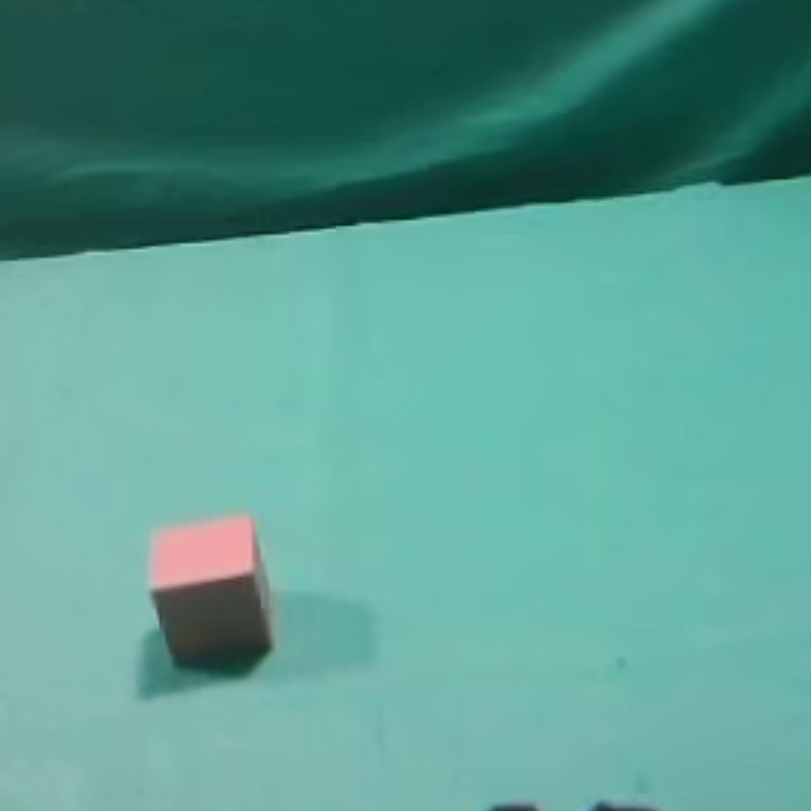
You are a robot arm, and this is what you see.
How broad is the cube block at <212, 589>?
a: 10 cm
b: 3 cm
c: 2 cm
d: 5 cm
b
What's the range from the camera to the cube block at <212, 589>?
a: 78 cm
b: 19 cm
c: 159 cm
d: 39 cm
d
